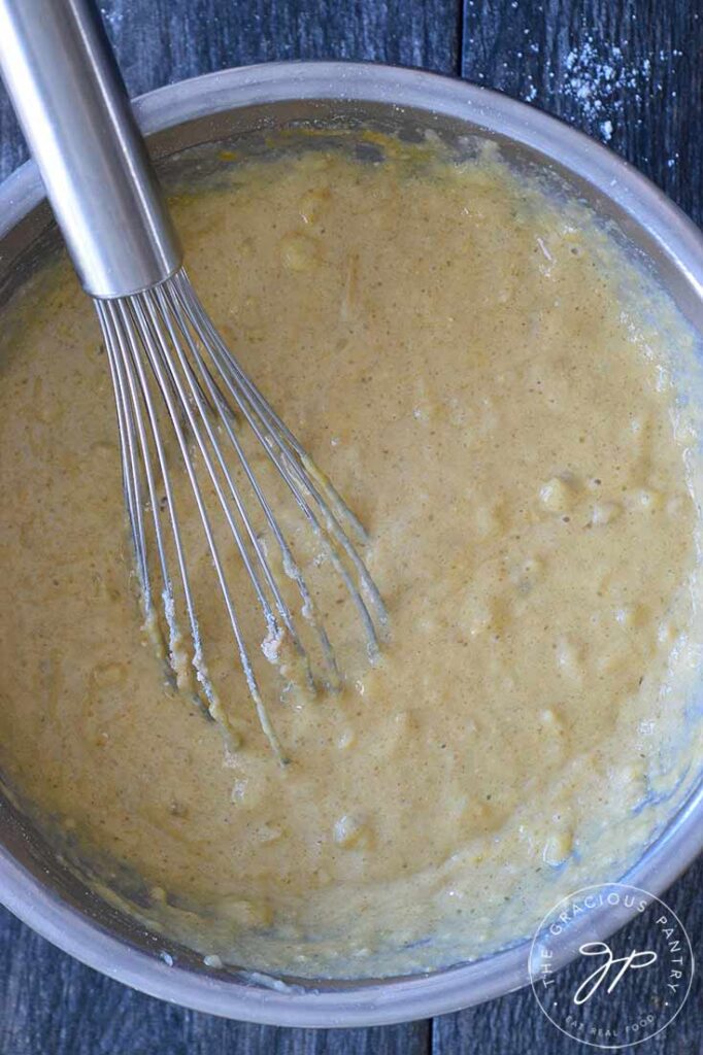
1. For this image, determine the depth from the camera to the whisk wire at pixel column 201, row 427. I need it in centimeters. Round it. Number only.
45
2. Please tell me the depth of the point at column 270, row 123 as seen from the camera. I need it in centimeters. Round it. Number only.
43
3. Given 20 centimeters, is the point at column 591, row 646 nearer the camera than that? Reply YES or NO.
NO
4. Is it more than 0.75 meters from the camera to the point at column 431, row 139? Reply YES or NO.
NO
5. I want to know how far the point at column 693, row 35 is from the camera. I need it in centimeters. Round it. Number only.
46
